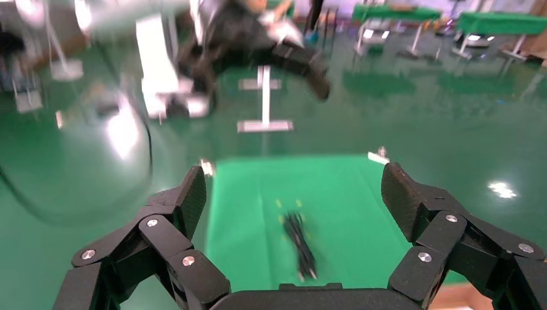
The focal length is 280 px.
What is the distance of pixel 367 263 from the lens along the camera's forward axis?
0.629 metres

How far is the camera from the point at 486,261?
0.090 meters

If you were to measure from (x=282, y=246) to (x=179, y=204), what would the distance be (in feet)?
1.896

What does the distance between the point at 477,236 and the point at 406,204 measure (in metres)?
0.031

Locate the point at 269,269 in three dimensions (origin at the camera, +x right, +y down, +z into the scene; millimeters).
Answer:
(-13, 241, 608)

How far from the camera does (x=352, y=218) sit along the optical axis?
28.80 inches

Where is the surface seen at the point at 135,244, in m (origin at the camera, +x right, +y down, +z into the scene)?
(-0.048, 0.029, 0.095)

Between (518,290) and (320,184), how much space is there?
2.470 feet

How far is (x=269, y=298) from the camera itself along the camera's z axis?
70mm

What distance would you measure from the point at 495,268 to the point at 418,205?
0.031 metres

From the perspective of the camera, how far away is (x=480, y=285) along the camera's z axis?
0.096m

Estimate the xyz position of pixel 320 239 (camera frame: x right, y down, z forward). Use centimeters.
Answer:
(10.9, 19.6, 67.5)

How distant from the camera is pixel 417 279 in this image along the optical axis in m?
0.072

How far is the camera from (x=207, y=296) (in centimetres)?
7.2

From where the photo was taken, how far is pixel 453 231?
3.58 inches

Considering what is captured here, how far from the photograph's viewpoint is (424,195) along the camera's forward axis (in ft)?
0.379
